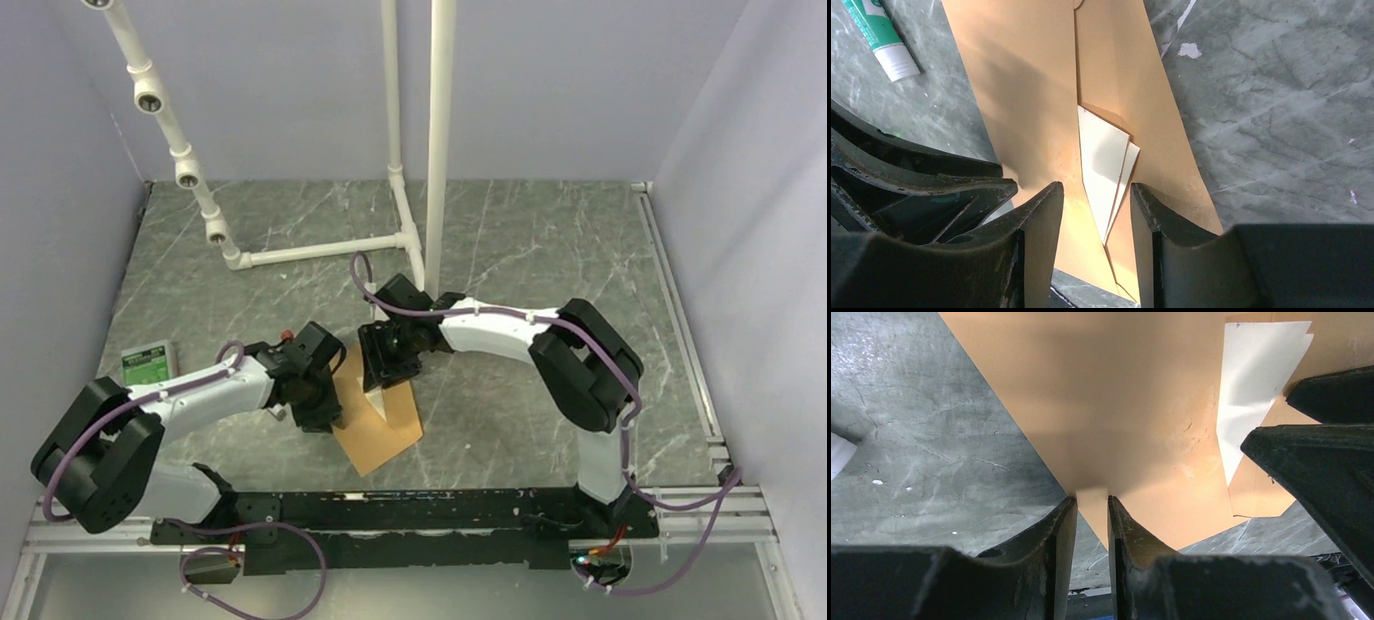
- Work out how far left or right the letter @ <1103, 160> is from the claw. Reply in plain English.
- Something like 0.1 inches to the right.
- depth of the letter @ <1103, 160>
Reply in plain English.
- It's about 6.3 inches away.
